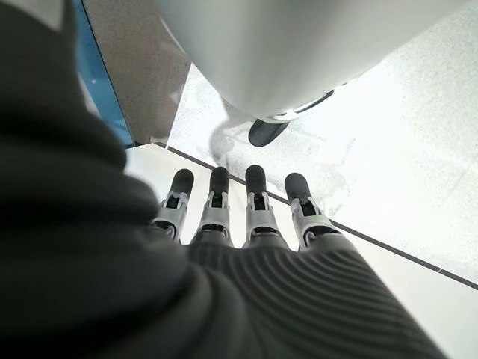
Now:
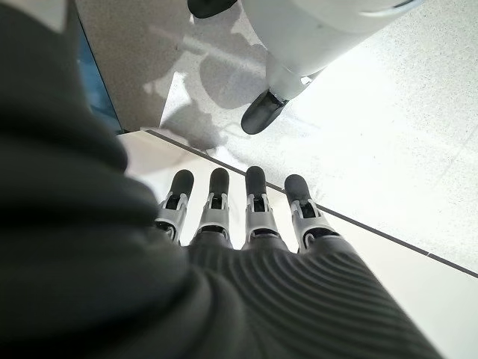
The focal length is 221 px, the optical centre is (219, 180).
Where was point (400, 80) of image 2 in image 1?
[407, 94]
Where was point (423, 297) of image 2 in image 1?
[432, 315]
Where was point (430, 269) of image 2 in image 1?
[441, 286]
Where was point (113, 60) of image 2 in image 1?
[126, 76]
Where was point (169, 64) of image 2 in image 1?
[179, 79]
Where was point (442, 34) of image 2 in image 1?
[449, 48]
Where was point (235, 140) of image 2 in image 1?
[242, 152]
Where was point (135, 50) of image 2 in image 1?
[147, 66]
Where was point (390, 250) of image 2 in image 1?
[399, 265]
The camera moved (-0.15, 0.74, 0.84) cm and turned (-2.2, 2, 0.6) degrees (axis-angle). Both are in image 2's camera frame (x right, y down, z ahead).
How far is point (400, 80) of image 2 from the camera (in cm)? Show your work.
In image 1: (407, 94)
Lens distortion: small
Corrected for the turn = (407, 94) rotated by (2.2, -2, -0.6) degrees = (396, 85)
Shift in y = 85 - 80 = 5 px, too small to triangulate
Estimated depth ≈ 48.7 cm
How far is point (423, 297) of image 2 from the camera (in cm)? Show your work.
In image 1: (432, 315)
Lens distortion: too large to triangulate
Estimated depth ≈ 33.9 cm
